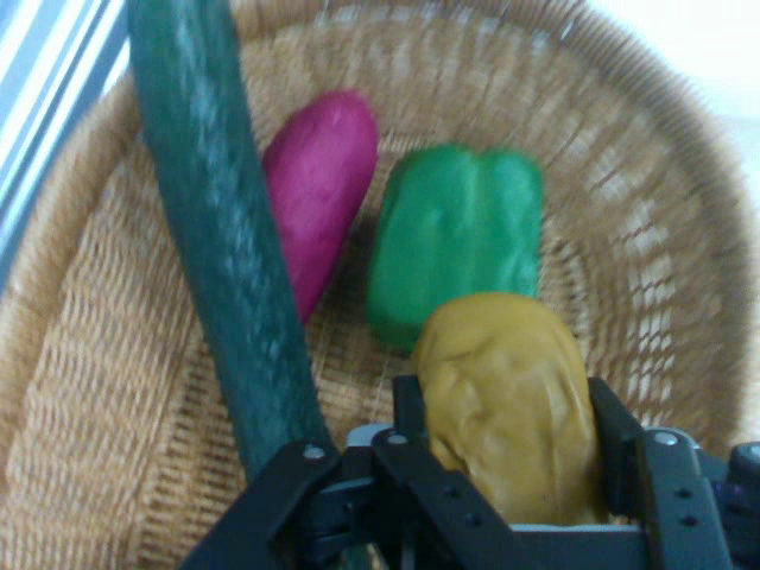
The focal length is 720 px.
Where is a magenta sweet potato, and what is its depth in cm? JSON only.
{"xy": [320, 191], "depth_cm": 29.3}
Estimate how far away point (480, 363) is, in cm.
16.3
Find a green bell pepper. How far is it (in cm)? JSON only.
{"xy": [457, 238], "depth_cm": 26.3}
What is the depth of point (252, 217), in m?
0.251
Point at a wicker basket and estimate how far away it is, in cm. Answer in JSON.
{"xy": [95, 393], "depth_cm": 30.6}
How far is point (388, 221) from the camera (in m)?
0.271
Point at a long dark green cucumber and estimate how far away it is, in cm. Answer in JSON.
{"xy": [220, 249], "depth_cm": 24.9}
